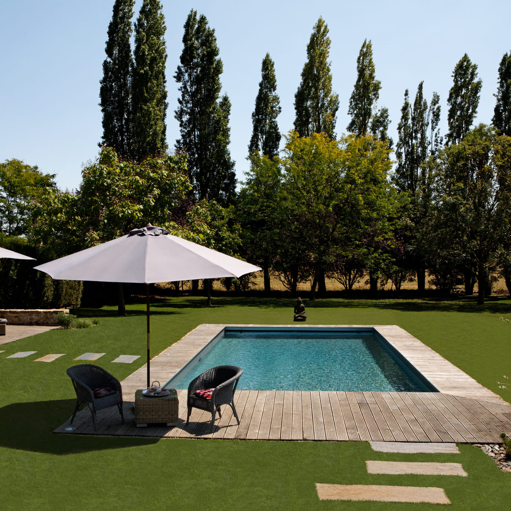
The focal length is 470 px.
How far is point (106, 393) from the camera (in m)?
6.328
